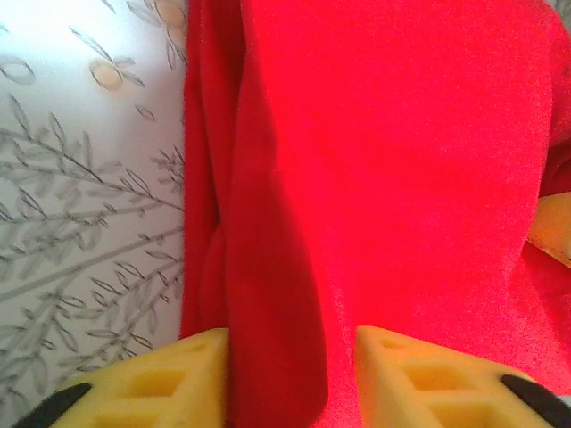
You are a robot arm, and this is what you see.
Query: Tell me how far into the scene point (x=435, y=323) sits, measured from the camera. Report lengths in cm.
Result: approx. 15.3 cm
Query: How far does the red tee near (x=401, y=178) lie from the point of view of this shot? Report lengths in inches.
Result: approx. 5.8 in
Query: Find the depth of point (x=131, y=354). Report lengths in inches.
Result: approx. 3.5 in
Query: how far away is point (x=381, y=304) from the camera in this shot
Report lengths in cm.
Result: approx. 14.5 cm
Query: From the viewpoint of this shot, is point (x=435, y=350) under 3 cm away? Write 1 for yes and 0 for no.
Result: 0
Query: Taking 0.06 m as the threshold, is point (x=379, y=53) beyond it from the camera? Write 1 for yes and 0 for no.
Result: 1
